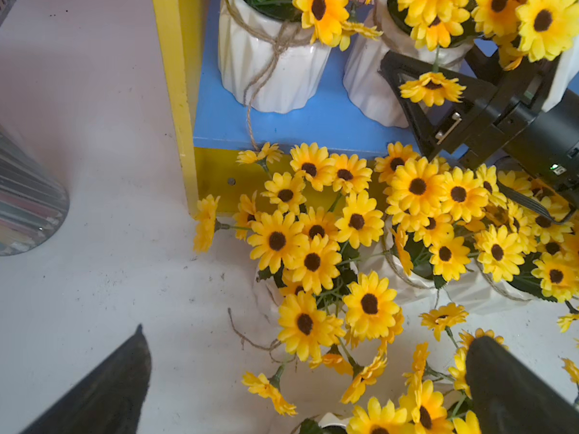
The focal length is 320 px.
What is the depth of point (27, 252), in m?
0.308
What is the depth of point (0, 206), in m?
0.256
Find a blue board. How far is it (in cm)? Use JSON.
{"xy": [328, 122], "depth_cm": 28.3}
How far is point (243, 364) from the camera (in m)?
0.305
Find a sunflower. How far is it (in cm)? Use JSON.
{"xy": [373, 309], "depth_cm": 20.9}
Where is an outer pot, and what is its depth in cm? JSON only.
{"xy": [244, 53], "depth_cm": 22.8}
